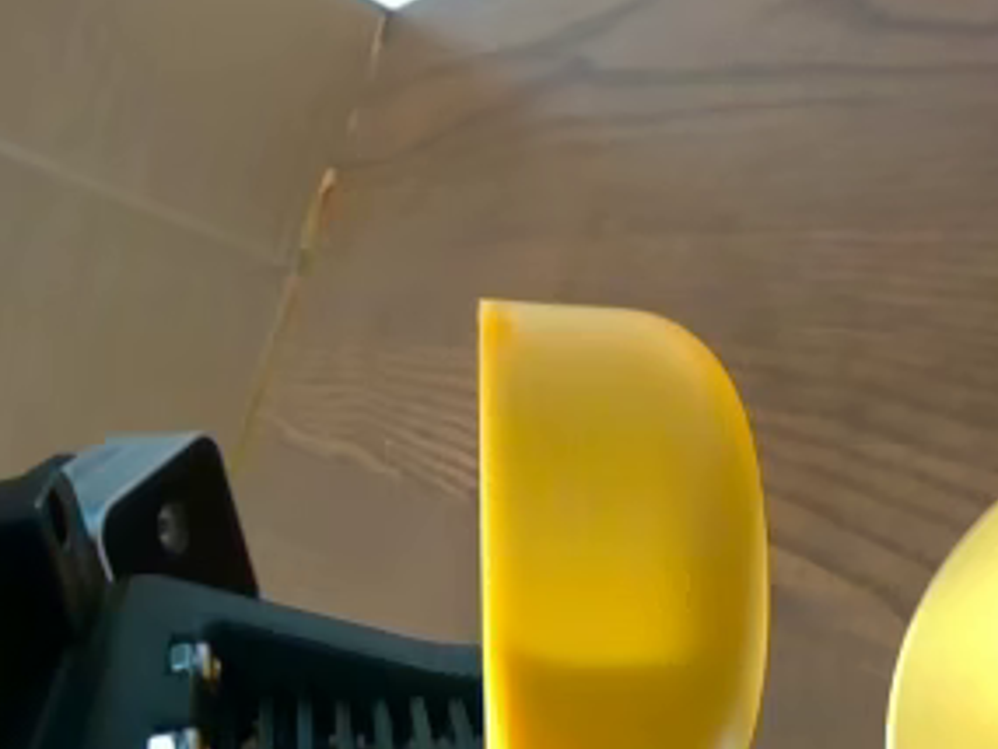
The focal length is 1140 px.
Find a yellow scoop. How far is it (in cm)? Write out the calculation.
Pixel: (625, 544)
Edge pixels: (484, 575), (765, 575)
Apparent span = 765 − 484 = 281 px
True span ≈ 2.8 cm
Depth = focal length × true span ÷ apparent span = 1140 × 2.8 ÷ 281 = 11.4 cm
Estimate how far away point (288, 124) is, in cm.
87.9
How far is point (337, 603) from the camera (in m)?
0.685
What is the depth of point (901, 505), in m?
0.361
